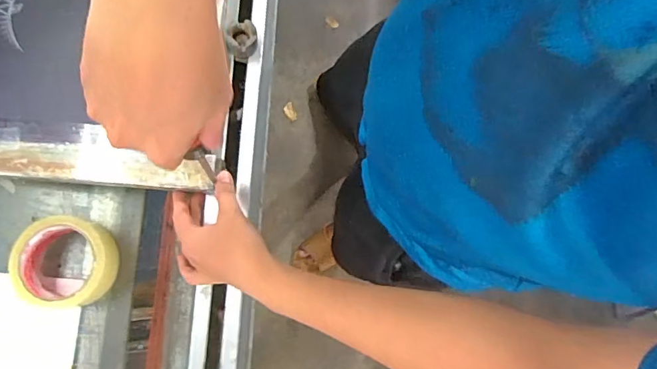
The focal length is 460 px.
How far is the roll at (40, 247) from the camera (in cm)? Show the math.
Edge pixels: (7, 262), (120, 261)
True size: about 12.5 cm
Apparent size = sqrt((120 - 7)^2 + (262 - 261)^2) = 113 px
Depth = focal length * true size / apparent size = 460 * 12.5 / 113 = 50.9 cm
